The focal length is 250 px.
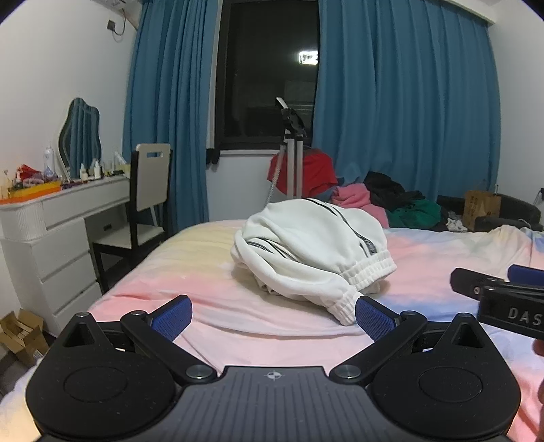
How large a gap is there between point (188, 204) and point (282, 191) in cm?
77.3

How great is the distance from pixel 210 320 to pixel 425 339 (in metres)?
0.31

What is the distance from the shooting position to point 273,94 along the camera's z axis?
1.71m

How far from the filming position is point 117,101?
152.7cm

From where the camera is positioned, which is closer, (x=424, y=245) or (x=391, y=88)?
(x=424, y=245)

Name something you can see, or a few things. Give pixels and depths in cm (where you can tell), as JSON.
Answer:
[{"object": "tripod stand", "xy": [292, 153], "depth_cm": 119.4}, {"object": "bed", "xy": [204, 258], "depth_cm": 54.8}, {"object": "wavy mirror", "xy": [80, 136]}]

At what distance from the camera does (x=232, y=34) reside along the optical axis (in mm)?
1564

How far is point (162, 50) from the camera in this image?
1.50 meters

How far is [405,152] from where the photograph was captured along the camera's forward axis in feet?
5.21

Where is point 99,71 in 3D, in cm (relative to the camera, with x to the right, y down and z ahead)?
(-128.4, -120.0, 121.8)

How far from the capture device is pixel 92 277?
1.08 m

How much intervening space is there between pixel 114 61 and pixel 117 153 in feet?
2.63

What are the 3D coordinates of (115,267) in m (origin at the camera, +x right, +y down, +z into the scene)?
(-1.292, 0.246, 1.760)

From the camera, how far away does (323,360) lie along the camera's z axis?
10.97 inches

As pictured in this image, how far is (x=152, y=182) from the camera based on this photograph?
4.236ft

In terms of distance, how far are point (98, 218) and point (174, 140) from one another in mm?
812

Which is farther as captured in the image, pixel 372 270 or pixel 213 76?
pixel 213 76

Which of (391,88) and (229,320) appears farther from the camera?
(391,88)
